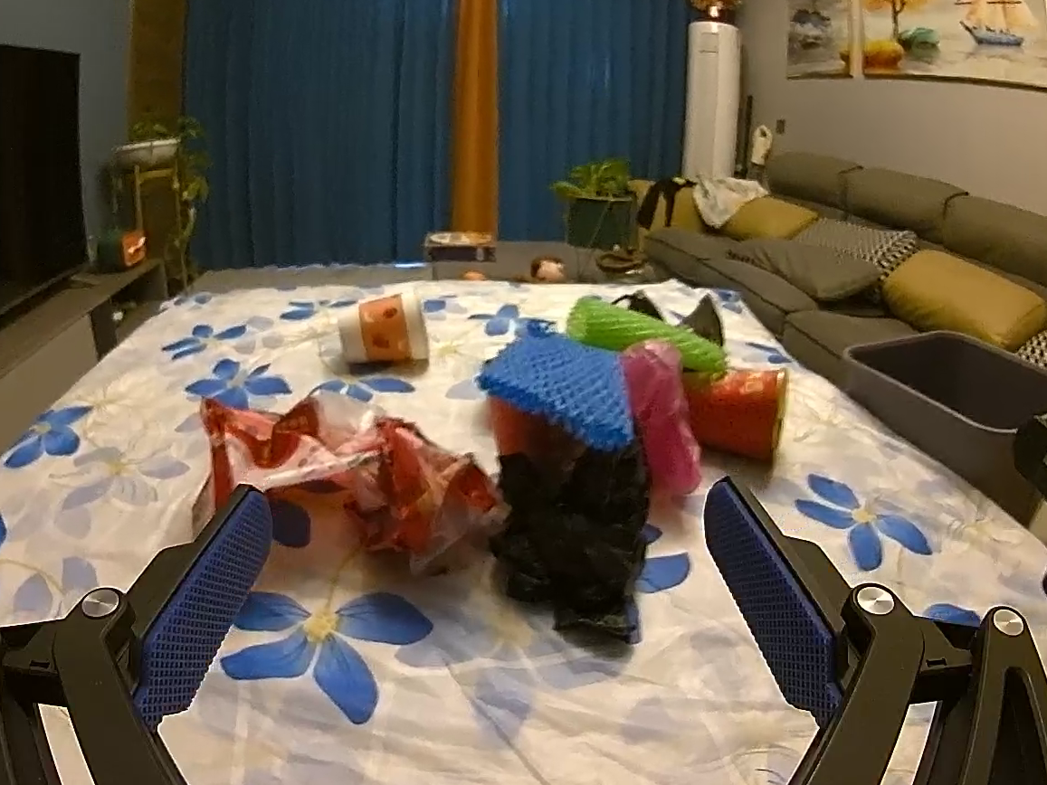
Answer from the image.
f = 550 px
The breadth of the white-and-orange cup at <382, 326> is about 3.1in.
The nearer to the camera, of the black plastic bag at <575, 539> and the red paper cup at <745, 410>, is the black plastic bag.
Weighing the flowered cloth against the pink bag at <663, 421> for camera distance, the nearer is the flowered cloth.
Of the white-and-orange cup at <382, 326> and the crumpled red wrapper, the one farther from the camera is the white-and-orange cup.
